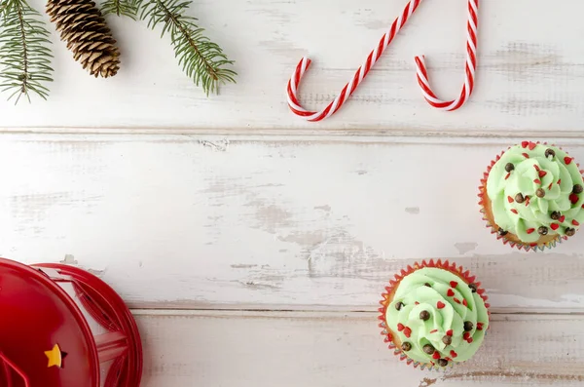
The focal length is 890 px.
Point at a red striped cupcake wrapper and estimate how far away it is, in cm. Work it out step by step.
Location: (396, 284)
Endpoints: (388, 347), (454, 262)
Size in pixels = sqrt((454 - 388)^2 + (347 - 262)^2) = 108 px
Physical size: about 7.1 cm
Depth = focal length * physical size / size in pixels = 890 * 7.1 / 108 = 58.5 cm
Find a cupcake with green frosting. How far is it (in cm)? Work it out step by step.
Location: (434, 315)
Endpoints: (380, 316), (488, 313)
Size in pixels = sqrt((488 - 380)^2 + (316 - 313)^2) = 108 px
Physical size: about 6.7 cm
Depth = focal length * physical size / size in pixels = 890 * 6.7 / 108 = 55.2 cm
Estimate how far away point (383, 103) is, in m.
0.612
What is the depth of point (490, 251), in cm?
60.9
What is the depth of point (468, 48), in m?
0.607
